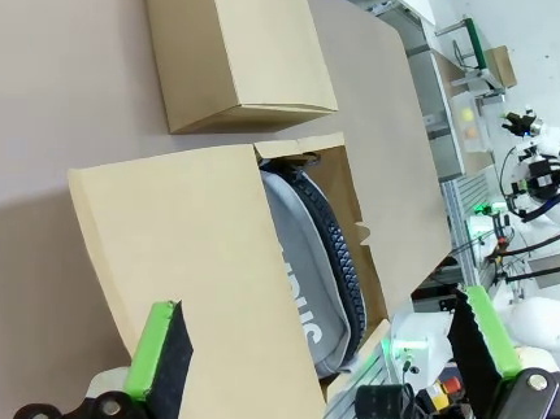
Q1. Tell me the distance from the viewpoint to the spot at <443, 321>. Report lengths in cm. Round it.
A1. It's roughly 102 cm from the lens.

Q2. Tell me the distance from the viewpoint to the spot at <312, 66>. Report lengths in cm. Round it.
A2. 49 cm from the camera.

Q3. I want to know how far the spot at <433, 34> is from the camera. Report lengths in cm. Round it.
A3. The spot at <433, 34> sits about 195 cm away.

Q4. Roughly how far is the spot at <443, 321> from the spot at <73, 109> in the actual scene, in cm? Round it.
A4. Estimated: 93 cm.

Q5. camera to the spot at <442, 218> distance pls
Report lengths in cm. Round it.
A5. Somewhere near 114 cm.

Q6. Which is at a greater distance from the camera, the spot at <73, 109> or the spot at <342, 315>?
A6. Looks like the spot at <342, 315>.

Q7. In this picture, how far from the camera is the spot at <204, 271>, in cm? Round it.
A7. The spot at <204, 271> sits about 29 cm away.

